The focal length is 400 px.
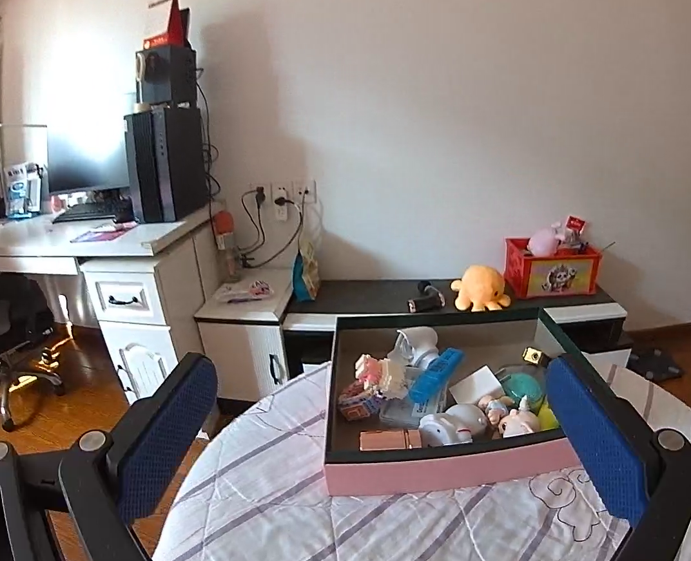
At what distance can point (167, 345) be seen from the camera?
3.654 feet

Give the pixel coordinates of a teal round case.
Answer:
[523,388]

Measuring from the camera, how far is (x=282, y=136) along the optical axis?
1.371m

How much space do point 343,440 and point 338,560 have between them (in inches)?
5.11

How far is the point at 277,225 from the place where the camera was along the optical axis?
58.23 inches

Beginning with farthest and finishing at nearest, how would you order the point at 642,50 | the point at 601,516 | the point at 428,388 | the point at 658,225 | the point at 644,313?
1. the point at 644,313
2. the point at 658,225
3. the point at 642,50
4. the point at 428,388
5. the point at 601,516

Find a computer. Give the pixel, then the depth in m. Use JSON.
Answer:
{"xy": [162, 165], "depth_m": 1.113}

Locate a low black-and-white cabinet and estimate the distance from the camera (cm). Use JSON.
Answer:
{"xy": [581, 310], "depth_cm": 118.0}

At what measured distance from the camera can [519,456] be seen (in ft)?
0.973

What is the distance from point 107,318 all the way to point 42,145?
3.811 feet

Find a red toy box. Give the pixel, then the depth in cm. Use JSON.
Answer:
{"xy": [552, 265], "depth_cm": 125.2}

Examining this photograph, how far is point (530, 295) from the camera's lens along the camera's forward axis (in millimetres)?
1300

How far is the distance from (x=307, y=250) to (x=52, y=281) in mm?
1576

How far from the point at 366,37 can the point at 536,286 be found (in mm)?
1079

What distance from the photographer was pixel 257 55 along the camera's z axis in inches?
49.80

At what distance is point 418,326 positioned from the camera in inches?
20.02

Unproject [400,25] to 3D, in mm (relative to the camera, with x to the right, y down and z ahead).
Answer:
(182, -899, 1187)

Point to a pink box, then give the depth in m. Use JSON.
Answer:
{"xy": [439, 471], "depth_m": 0.302}

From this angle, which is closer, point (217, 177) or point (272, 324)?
point (272, 324)

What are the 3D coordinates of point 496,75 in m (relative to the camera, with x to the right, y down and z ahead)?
(0.538, -0.737, 1.220)

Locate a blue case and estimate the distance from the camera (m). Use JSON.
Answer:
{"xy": [436, 375], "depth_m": 0.391}

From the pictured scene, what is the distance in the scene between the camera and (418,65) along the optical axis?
1237 mm

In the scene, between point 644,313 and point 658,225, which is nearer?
point 658,225
